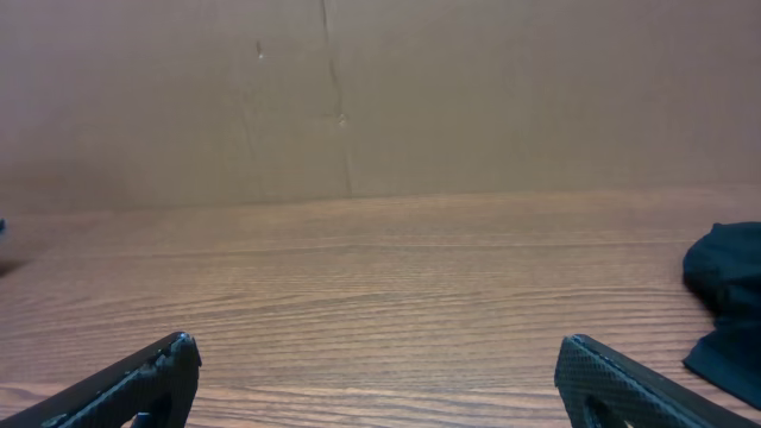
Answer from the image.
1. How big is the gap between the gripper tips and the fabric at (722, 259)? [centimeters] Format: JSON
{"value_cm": 42.1}
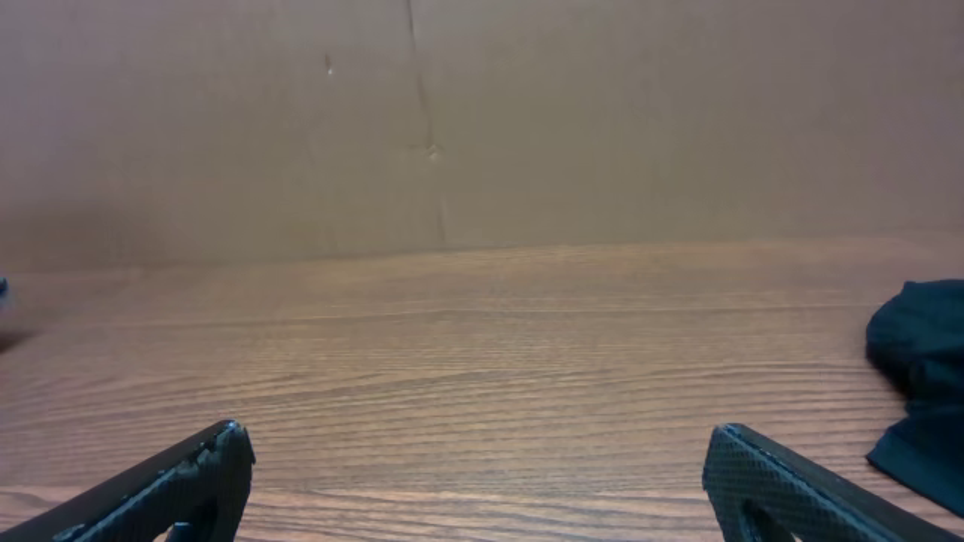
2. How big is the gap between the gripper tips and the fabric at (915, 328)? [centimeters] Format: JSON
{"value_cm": 41.6}
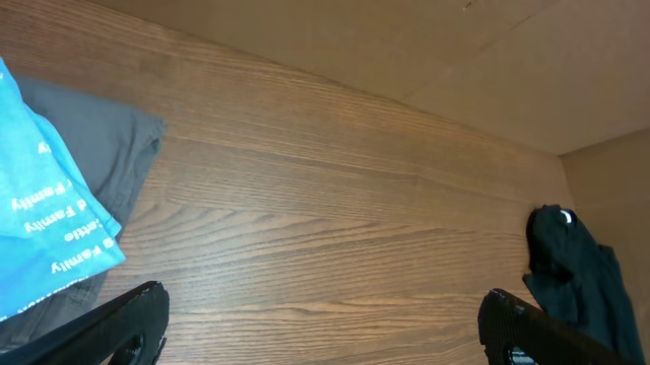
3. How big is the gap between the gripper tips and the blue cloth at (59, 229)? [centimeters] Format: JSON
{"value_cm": 28.1}
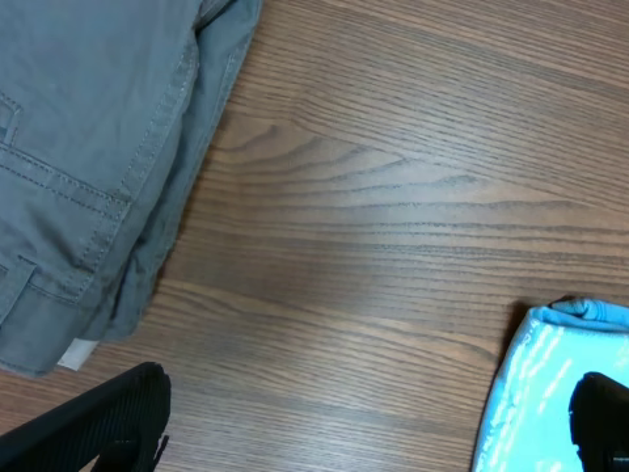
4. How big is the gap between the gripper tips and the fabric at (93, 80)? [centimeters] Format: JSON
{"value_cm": 19.6}
